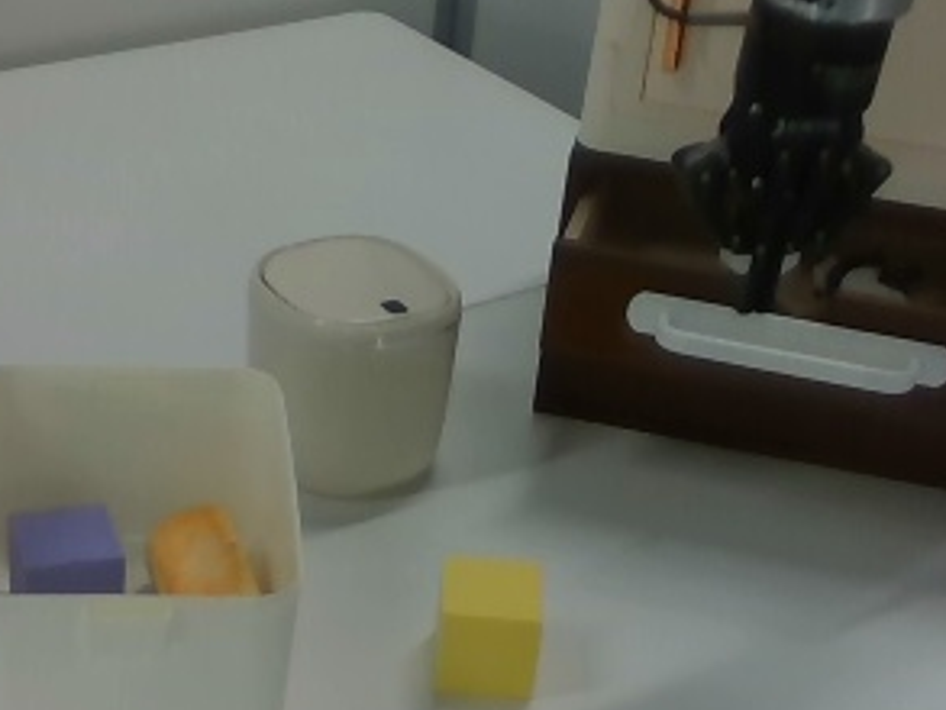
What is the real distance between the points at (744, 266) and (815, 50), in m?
0.14
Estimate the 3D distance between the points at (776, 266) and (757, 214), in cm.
4.2
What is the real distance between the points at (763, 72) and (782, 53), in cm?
1.6
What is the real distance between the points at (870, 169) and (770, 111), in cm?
8.2
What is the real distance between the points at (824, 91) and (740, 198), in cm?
8.9
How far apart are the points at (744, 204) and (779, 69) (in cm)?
9.0
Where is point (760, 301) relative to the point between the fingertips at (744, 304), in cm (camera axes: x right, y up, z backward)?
0.8, 0.1, 0.7
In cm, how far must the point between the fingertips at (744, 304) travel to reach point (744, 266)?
3.2
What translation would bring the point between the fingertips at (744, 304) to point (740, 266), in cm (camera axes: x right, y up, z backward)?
-0.6, 1.9, 2.6
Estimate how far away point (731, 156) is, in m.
1.05
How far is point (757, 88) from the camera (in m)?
1.02
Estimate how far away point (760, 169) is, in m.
1.05
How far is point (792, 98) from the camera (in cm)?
101.5
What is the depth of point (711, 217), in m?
1.06
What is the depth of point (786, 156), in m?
1.05
